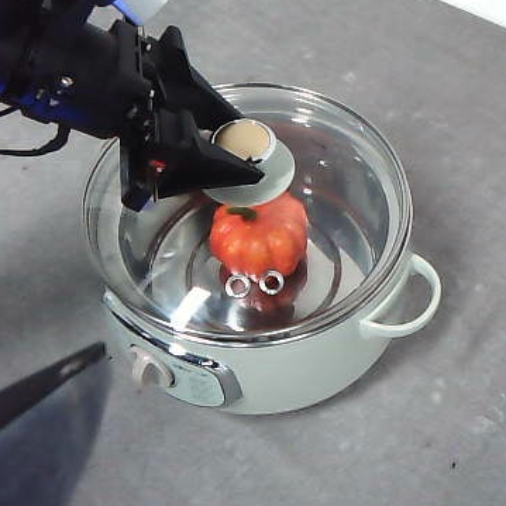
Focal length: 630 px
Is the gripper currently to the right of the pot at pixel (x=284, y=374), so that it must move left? Yes.
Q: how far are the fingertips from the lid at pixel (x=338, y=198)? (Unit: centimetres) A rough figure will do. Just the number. 43
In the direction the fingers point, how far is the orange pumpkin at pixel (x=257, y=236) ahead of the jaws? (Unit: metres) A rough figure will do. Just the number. 0.34
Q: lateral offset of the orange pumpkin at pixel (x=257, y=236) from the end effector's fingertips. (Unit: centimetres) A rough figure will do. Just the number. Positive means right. -6
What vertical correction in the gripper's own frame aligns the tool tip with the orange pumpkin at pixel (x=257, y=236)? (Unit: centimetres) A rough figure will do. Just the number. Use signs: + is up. -10
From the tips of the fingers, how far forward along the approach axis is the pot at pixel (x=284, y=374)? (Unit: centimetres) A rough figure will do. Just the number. 26
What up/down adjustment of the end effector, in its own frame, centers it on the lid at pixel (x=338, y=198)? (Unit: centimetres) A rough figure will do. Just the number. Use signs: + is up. -10
